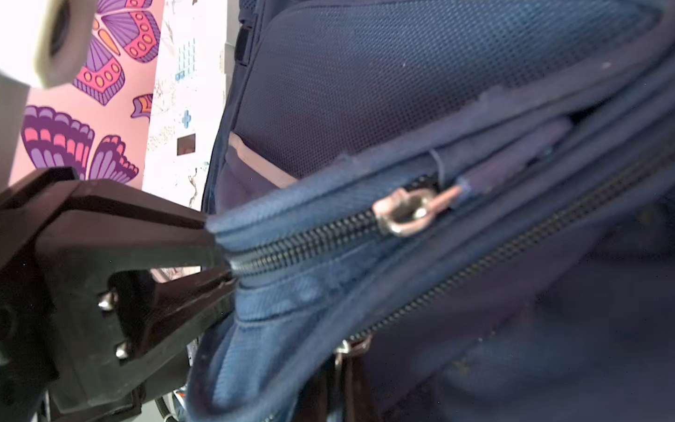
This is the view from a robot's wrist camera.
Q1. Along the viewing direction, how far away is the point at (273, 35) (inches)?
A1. 8.4

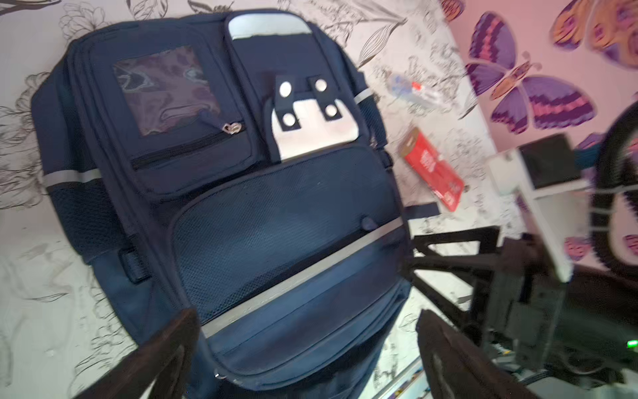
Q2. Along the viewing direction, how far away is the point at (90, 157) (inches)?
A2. 8.1

